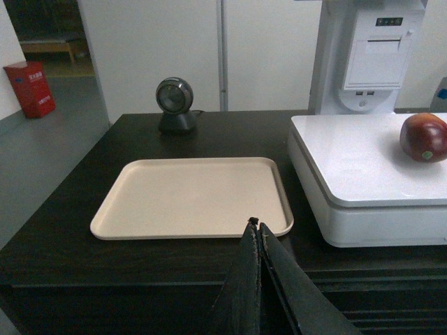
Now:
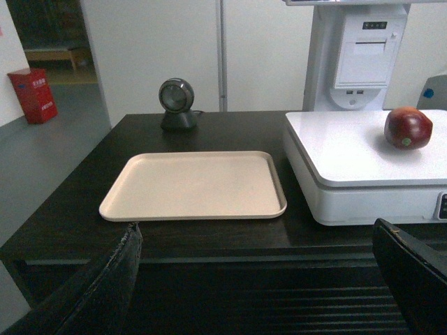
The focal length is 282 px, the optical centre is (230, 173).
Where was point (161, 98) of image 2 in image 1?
[159, 99]
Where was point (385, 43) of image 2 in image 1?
[399, 41]
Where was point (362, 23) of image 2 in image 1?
[376, 19]
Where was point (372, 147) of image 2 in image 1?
[386, 158]
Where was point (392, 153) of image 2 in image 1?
[410, 166]
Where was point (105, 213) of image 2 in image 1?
[97, 230]
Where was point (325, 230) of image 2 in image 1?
[336, 251]
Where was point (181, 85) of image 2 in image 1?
[180, 85]
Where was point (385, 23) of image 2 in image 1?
[400, 19]
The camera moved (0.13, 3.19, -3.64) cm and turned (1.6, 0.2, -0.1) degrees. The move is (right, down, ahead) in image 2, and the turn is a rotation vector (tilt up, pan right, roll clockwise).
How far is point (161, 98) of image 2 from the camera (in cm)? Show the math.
Match in image 1: (159, 99)
Lens distortion: small
With the camera's turn undone = (159, 99) rotated by (-1.6, -0.2, 0.1) degrees = (159, 107)
Shift in y = 107 - 98 = 9 px, too small to triangulate
Estimated depth ~ 73.7 cm
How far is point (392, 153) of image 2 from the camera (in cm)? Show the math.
Match in image 1: (410, 166)
Lens distortion: small
With the camera's turn undone = (410, 166) rotated by (-1.6, -0.2, 0.1) degrees = (409, 174)
Shift in y = 174 - 153 = 21 px
Pixels from centre = 174 - 173 = 1 px
Depth = (focal length * move down - pixels from centre * move ahead) / shift = (282 * 3.19 - 1 * (-3.64)) / 21 = (899.58 - (-3.64)) / 21 = 903.22 / 21 = 43.0 cm
